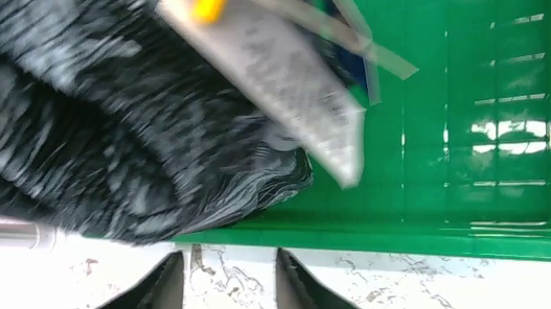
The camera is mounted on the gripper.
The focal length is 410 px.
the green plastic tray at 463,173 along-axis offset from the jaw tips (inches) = 4.3
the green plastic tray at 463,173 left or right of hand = right
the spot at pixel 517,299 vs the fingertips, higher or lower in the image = lower
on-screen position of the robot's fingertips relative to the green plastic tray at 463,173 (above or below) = below
